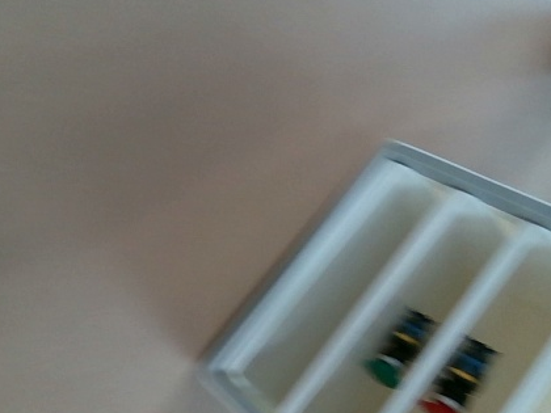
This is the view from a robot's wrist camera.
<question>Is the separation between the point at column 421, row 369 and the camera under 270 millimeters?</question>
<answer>No</answer>
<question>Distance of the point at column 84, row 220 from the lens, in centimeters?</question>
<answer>28.8</answer>
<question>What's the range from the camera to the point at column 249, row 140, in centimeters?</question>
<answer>36.0</answer>
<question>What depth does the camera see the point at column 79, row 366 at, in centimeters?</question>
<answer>33.7</answer>
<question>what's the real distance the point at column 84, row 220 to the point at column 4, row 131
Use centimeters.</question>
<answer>7.2</answer>
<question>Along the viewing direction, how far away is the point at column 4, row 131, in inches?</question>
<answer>9.2</answer>
